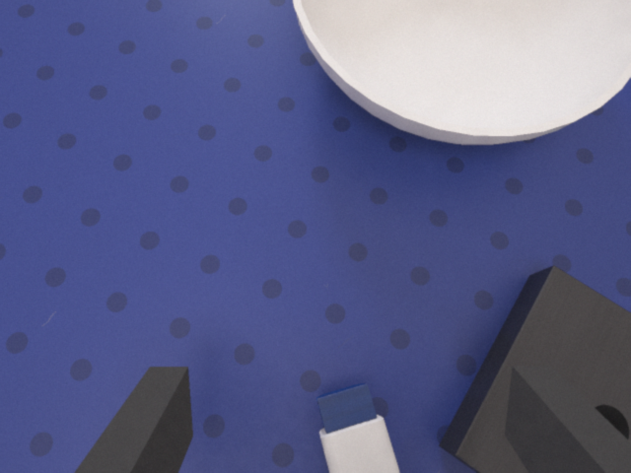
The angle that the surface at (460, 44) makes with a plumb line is 90 deg.
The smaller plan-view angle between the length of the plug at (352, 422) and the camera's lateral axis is 74 deg.
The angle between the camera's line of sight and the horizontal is 73 deg.
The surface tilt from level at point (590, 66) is 50 deg.
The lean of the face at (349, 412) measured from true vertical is 90 deg.
